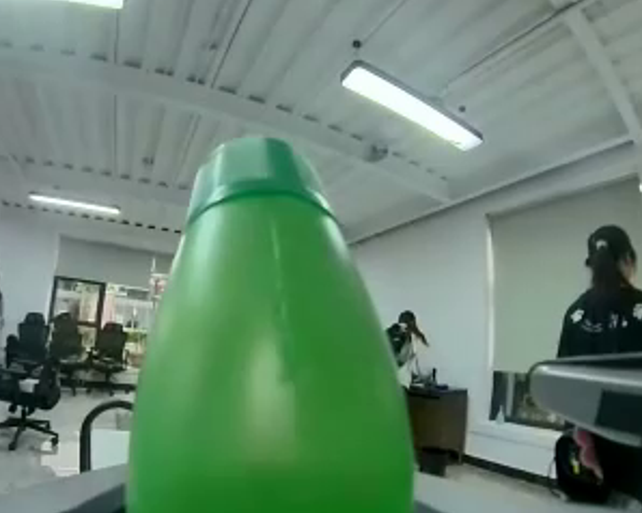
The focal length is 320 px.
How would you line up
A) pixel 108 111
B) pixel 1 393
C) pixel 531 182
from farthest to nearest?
pixel 531 182 → pixel 108 111 → pixel 1 393

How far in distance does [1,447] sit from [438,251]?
188.09 inches

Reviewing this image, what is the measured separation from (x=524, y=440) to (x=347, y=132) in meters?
3.228

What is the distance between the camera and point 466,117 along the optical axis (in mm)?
2596

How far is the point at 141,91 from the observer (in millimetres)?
1986

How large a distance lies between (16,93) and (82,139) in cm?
82.9

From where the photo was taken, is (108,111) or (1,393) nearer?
(1,393)

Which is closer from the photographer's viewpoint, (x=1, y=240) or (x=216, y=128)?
(x=216, y=128)

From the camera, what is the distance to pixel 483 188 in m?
3.306

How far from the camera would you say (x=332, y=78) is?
2.269m

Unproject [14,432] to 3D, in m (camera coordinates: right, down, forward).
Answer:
(-2.612, 1.514, 1.769)

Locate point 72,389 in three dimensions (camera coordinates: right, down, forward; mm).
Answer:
(-3557, 1908, 3570)

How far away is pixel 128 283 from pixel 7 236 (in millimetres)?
2118

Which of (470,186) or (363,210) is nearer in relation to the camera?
(470,186)

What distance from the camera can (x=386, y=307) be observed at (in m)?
4.333

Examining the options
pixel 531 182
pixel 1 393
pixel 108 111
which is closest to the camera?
pixel 1 393

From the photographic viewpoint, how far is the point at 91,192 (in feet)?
11.982

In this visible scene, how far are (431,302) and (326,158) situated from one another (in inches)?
80.50

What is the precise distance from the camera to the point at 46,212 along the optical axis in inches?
153.03

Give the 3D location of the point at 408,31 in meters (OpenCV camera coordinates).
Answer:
(0.583, -1.382, 1.863)

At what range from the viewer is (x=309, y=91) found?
2.399 m

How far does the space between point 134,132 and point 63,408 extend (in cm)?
323.6

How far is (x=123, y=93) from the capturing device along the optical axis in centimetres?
196.6
